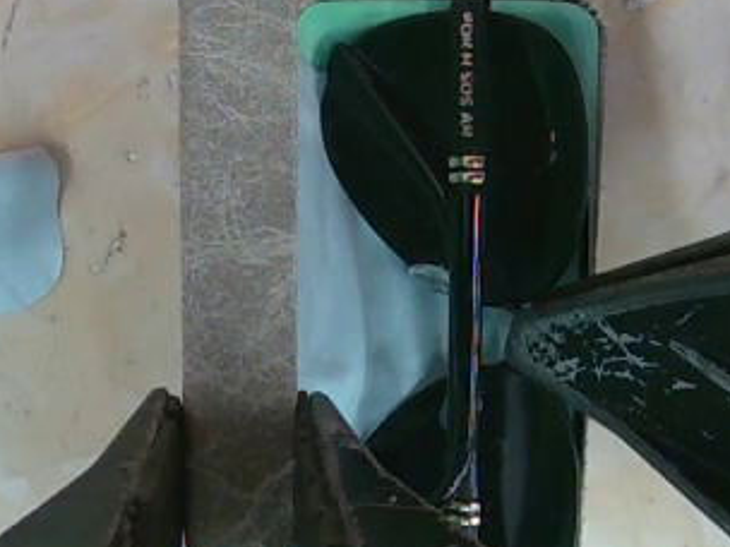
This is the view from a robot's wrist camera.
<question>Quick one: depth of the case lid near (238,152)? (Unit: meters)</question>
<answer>0.130 m</answer>
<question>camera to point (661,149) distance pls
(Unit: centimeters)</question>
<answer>24.2 cm</answer>
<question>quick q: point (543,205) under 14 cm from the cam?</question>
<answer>no</answer>
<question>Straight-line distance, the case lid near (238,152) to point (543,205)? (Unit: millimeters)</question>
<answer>87 mm</answer>
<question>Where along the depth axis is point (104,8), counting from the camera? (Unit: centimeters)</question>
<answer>19.8 cm</answer>
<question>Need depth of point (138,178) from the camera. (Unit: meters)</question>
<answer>0.203 m</answer>
